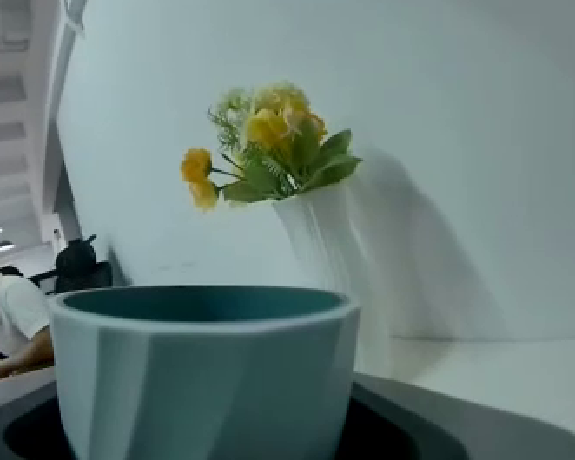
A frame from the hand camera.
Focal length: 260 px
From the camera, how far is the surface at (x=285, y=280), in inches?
19.2 in
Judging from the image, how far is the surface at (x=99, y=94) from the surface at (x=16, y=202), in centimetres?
447.8 cm
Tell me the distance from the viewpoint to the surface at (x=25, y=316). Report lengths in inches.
20.9 in
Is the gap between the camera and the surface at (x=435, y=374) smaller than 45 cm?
Yep
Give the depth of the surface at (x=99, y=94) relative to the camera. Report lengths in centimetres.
77.5 cm
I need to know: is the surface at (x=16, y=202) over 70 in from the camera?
Yep
